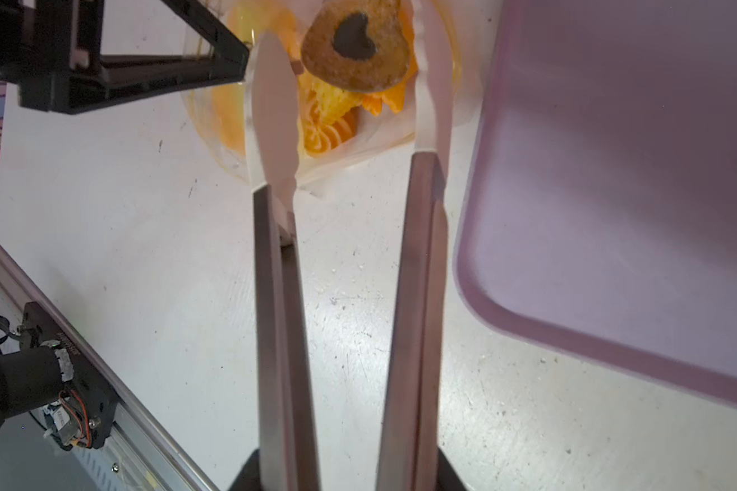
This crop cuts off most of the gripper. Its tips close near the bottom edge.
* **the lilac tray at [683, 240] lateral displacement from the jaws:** Right by 15.1cm.
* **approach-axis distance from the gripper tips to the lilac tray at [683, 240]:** 9.6cm.
